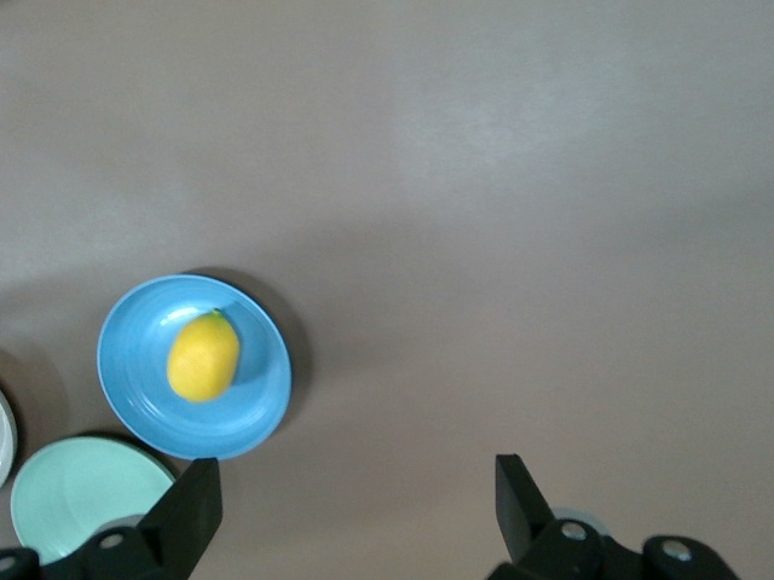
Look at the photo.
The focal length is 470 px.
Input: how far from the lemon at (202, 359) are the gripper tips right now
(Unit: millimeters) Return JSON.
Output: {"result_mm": 305}
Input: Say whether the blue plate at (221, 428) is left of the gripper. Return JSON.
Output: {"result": true}
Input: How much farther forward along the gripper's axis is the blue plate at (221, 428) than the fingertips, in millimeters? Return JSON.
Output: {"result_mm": 317}
